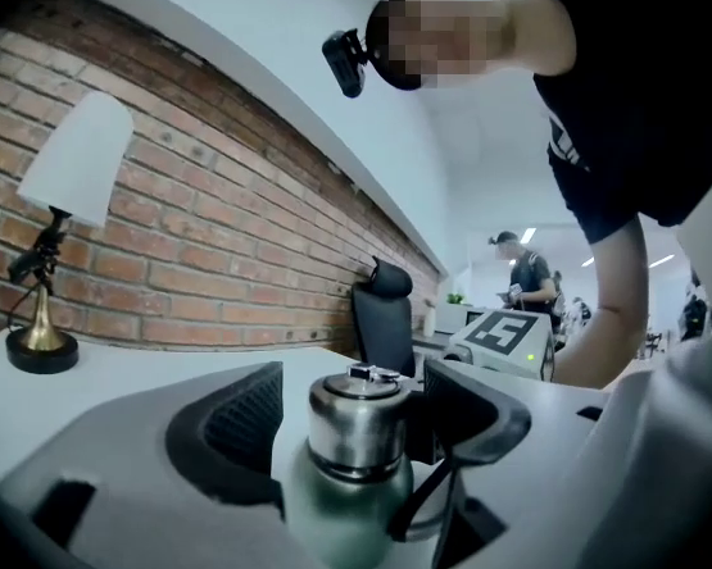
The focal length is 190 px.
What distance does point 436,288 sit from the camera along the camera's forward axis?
7.741 feet

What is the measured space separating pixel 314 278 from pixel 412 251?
1.067m

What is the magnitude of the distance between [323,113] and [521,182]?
305.5 centimetres

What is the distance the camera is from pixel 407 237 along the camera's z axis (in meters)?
1.427

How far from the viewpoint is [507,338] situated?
0.137 metres

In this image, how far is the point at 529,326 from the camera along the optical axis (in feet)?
0.435

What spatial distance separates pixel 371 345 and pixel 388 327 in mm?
162

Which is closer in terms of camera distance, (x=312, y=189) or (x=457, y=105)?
(x=312, y=189)

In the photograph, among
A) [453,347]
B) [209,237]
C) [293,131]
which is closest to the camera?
[453,347]

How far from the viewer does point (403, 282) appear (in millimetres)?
990

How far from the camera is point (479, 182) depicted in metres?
2.271

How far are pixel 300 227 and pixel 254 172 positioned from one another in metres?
0.228

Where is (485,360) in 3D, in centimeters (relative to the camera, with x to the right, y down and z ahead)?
(10.5, 6.4, 13.6)

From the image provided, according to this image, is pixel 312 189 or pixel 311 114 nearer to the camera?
pixel 311 114

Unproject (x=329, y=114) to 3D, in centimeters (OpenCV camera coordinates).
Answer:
(-8.8, -53.6, 48.0)

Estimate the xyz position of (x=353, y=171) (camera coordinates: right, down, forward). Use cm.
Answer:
(-1.1, -45.5, 70.0)

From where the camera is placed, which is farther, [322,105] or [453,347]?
[322,105]

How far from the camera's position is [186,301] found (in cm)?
36.1

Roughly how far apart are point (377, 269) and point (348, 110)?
647 millimetres

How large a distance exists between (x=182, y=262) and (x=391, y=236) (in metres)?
1.085

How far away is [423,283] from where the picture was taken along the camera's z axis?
1.861m

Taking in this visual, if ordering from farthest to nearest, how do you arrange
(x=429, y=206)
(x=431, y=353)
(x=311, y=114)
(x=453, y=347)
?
(x=429, y=206), (x=431, y=353), (x=311, y=114), (x=453, y=347)

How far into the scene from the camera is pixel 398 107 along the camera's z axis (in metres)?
0.918
